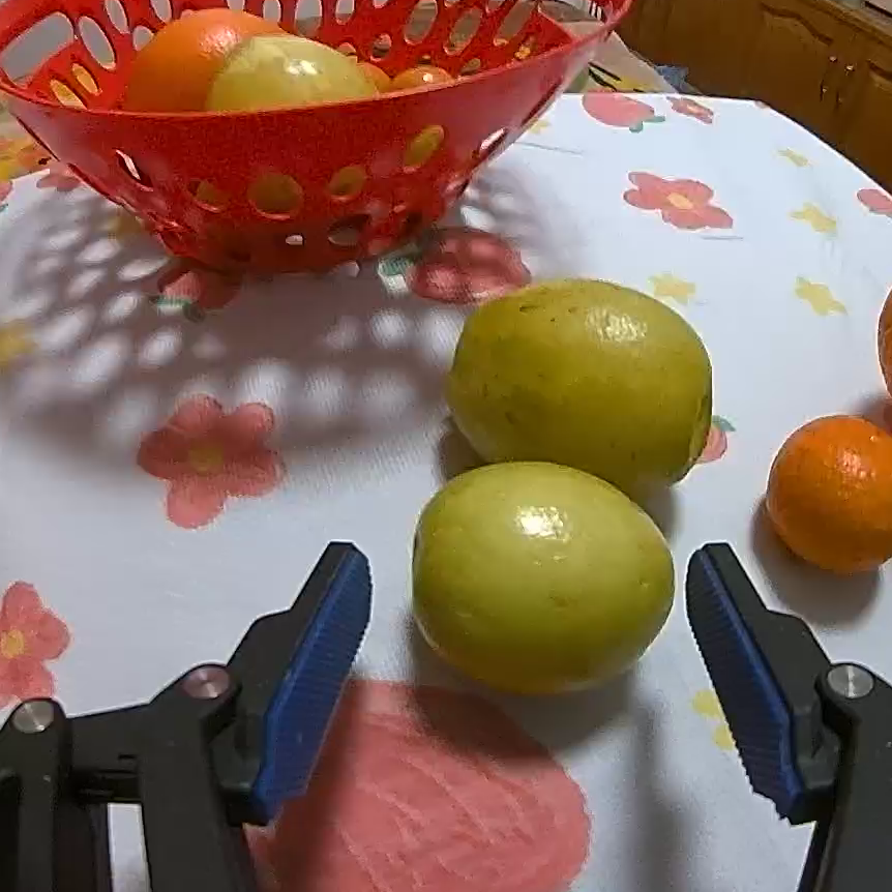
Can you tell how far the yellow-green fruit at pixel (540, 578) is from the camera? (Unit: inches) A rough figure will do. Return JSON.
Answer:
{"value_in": 4}
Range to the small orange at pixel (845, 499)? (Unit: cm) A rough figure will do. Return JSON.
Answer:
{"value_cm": 15}
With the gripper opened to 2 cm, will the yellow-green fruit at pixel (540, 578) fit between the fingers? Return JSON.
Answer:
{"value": false}
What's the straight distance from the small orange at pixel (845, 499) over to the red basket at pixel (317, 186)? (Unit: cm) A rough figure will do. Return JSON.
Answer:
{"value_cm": 16}
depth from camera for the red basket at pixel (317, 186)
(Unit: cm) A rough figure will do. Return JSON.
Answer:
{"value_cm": 15}
